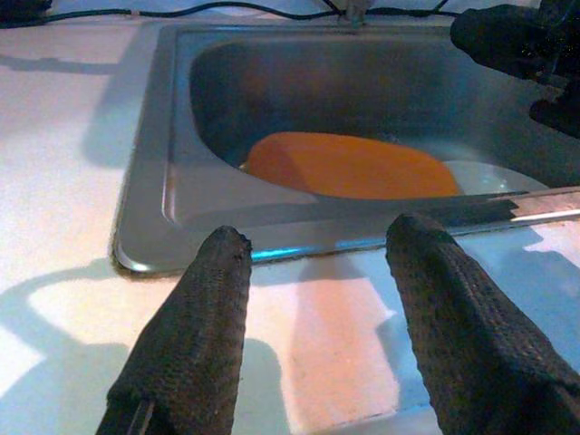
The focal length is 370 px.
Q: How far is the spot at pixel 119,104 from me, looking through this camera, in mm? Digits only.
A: 272
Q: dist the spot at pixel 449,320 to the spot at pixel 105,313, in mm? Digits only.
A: 117
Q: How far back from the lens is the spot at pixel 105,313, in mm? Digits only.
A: 133
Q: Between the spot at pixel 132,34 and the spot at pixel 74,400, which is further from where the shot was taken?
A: spot at pixel 132,34
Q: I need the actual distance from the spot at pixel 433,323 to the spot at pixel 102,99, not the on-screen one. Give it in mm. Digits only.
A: 291
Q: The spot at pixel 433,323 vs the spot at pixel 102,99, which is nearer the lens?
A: spot at pixel 433,323
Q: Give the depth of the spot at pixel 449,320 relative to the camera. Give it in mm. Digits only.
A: 69
